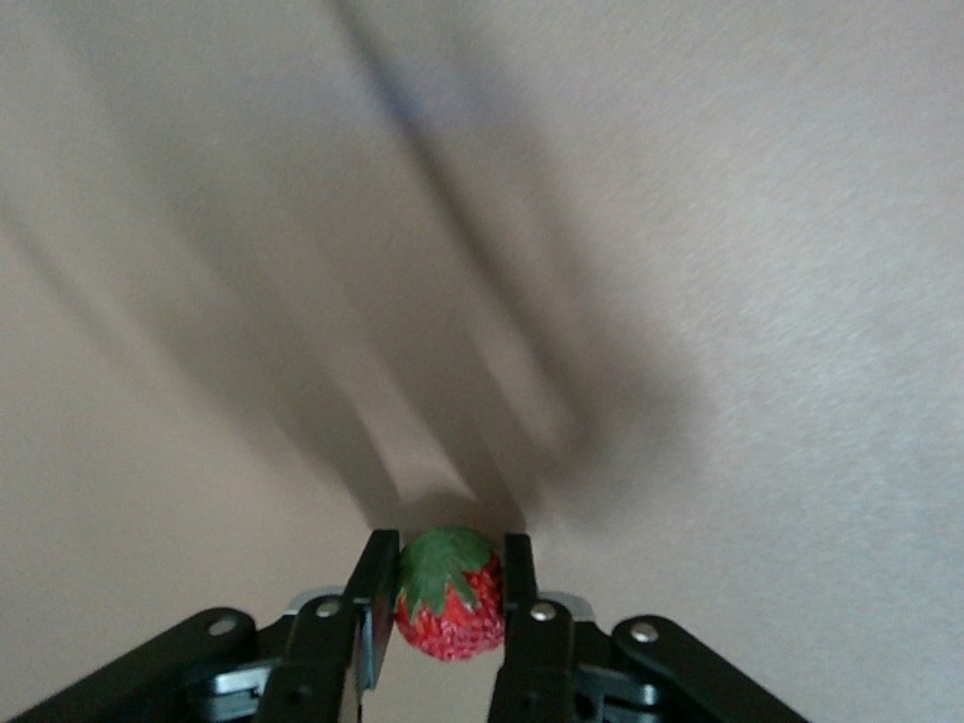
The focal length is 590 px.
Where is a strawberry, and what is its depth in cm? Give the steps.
Location: (449, 573)
Edges: (450, 527), (450, 660)
Size in the image = 660 - 527 = 133 px
Real size ≈ 3.2 cm
Depth = focal length * real size / size in the image = 590 * 3.2 / 133 = 14.2 cm
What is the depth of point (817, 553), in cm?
13.9
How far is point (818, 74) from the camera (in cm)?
10.3
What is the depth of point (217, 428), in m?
0.17
